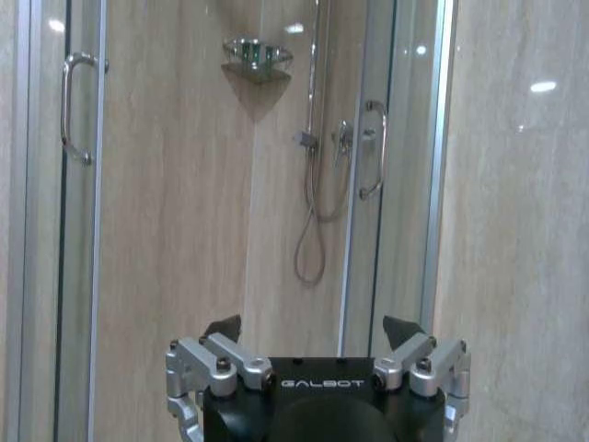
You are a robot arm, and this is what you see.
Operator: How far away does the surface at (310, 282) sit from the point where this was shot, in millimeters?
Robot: Around 1227 millimeters
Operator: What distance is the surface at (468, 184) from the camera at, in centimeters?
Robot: Around 86.1 centimeters
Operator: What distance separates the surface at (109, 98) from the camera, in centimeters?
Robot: Around 99.1 centimeters
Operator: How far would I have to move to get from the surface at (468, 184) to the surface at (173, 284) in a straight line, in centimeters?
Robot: Around 107.6 centimeters
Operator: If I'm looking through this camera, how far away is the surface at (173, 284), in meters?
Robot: Around 1.196 meters
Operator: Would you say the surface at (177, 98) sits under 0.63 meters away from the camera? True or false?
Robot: False
